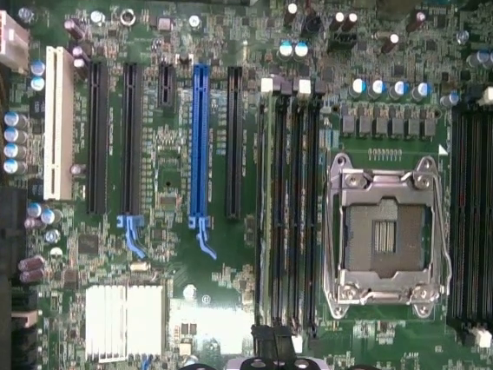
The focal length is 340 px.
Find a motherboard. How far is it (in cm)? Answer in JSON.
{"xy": [234, 166], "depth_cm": 21.0}
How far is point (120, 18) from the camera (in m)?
0.206
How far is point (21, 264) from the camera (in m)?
0.194
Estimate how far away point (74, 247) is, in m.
0.207
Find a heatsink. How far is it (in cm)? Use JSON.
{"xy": [122, 316], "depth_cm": 20.1}
